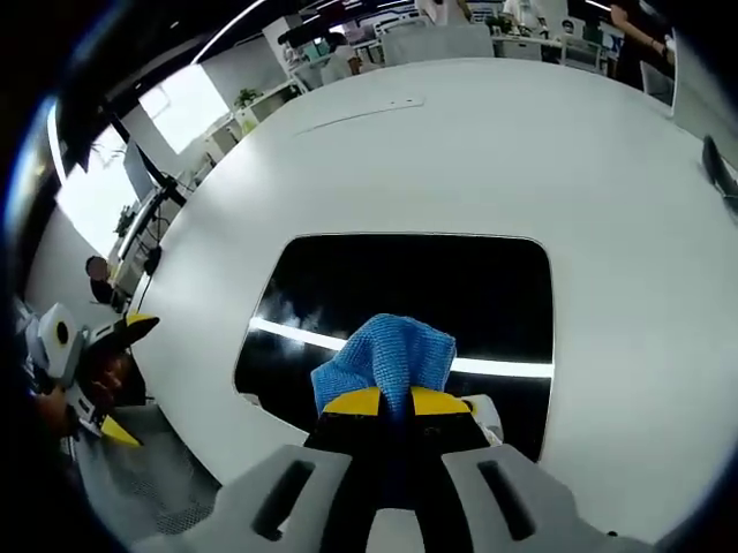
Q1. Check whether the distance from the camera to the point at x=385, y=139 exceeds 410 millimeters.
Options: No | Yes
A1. No

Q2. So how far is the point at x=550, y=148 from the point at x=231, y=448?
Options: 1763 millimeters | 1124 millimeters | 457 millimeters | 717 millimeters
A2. 457 millimeters

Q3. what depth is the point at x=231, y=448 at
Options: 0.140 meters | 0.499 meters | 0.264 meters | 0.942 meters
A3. 0.140 meters

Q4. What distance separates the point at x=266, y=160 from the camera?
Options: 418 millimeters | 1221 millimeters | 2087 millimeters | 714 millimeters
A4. 418 millimeters

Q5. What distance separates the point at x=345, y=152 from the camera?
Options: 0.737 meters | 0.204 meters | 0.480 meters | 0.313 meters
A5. 0.313 meters

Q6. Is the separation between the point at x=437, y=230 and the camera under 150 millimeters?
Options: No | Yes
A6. No

